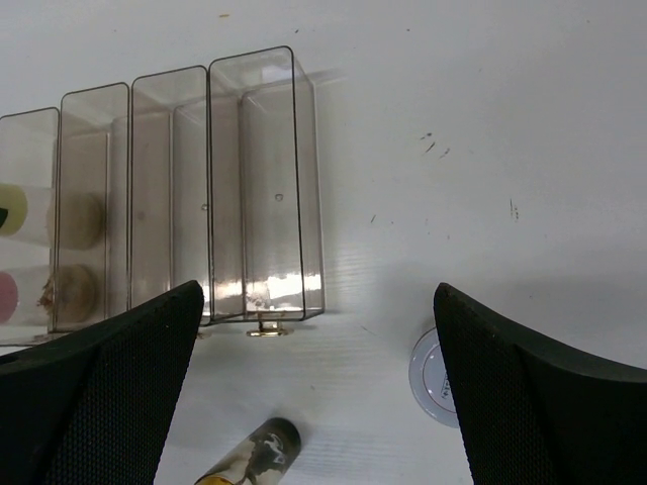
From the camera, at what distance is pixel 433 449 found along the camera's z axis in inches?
12.87

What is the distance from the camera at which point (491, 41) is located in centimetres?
34.7

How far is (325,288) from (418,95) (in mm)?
194

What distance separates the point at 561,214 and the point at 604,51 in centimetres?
14.1

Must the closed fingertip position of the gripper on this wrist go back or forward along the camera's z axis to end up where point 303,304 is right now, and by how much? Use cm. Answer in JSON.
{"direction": "forward", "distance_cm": 20.8}

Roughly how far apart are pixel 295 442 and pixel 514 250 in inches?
9.79

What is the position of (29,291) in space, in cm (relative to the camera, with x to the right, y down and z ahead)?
(-27.7, 4.8, 35.9)

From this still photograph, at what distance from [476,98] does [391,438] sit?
0.302 metres

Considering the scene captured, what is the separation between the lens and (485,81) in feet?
1.132

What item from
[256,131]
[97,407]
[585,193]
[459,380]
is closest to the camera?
[97,407]

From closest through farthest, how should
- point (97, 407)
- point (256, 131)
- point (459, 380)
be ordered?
1. point (97, 407)
2. point (459, 380)
3. point (256, 131)

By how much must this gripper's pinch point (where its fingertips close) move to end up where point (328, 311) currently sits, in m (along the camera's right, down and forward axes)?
(0.002, 0.046, 0.210)

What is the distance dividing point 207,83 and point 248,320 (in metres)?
0.214

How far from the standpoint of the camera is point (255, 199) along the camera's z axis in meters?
0.386

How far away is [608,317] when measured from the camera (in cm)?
30.6

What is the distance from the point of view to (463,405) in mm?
115

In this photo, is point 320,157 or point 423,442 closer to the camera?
point 423,442

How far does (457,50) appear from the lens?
0.354 m

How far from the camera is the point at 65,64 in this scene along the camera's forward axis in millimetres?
460

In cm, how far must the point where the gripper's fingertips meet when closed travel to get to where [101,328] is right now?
7.3

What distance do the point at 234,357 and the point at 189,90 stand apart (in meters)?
0.263

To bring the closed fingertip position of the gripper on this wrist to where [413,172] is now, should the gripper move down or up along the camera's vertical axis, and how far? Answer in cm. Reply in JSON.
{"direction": "up", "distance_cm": 7.9}

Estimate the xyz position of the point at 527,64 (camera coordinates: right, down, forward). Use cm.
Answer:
(16.8, -15.1, 33.8)

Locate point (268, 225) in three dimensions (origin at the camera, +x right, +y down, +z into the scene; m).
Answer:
(-0.061, -0.013, 0.380)

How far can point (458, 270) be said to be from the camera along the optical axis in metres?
0.335

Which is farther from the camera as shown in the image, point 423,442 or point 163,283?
point 163,283

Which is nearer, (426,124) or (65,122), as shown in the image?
(426,124)
